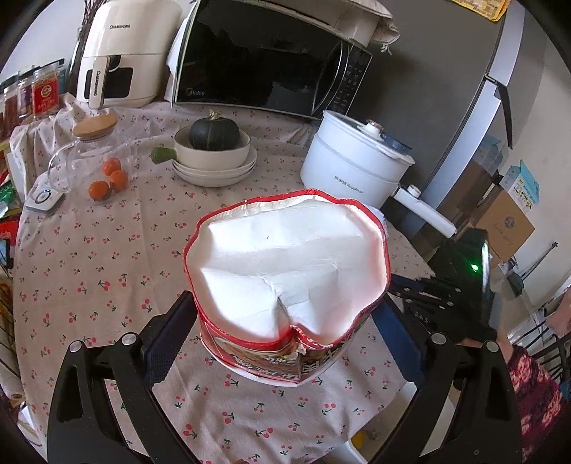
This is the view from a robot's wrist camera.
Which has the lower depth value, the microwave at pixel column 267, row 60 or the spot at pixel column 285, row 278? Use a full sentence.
Of the microwave at pixel column 267, row 60 and the spot at pixel column 285, row 278, nearest the camera position is the spot at pixel column 285, row 278.

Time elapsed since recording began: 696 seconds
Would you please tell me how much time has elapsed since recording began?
696 seconds

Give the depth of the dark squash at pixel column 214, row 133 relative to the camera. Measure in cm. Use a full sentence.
In this image, the depth of the dark squash at pixel column 214, row 133 is roughly 36.2 centimeters.

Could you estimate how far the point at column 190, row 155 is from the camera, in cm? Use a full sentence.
The camera sees the point at column 190, row 155 at a depth of 34.2 centimeters.

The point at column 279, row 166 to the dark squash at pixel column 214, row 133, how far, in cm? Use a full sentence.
The distance from the point at column 279, row 166 to the dark squash at pixel column 214, row 133 is 21.0 centimeters.

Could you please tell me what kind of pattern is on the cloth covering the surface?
A small floral pattern

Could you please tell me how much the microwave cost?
The photo can't tell me that.

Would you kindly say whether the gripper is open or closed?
Closed around an object

